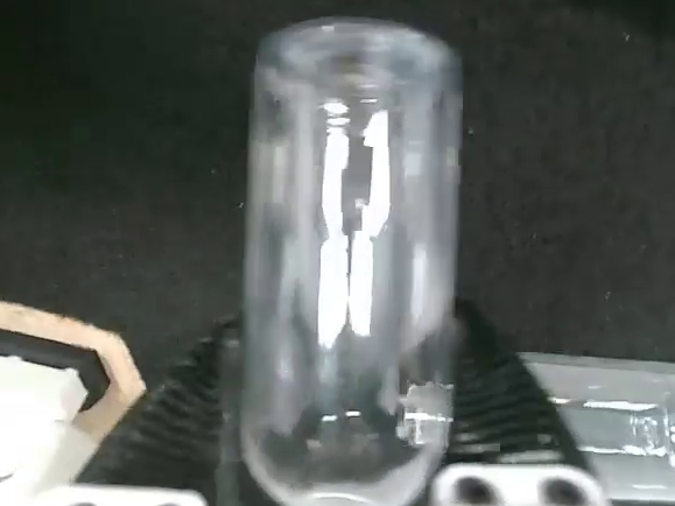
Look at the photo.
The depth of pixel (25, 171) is 14 cm.
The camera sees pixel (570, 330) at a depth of 17 cm.
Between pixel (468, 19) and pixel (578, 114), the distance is 4 cm.
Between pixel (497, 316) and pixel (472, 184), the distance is 4 cm.
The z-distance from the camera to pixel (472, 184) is 15 cm.
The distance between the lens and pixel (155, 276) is 15 cm.
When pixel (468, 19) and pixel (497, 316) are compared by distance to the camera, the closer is pixel (468, 19).
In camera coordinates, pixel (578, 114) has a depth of 14 cm.
